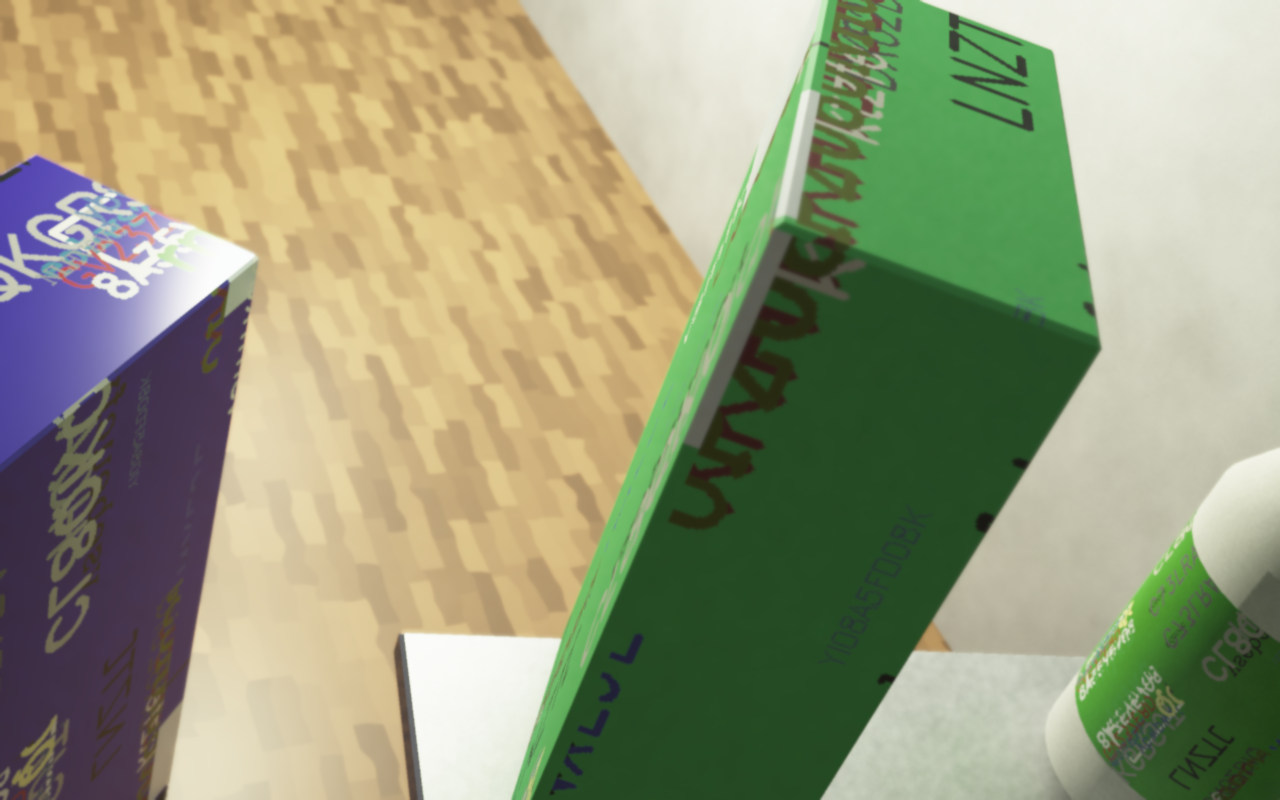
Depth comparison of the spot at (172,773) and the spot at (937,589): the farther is the spot at (172,773).
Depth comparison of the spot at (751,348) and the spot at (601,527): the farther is the spot at (601,527).
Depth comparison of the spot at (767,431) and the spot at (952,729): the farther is the spot at (952,729).
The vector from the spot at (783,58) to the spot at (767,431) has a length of 56.5 cm.
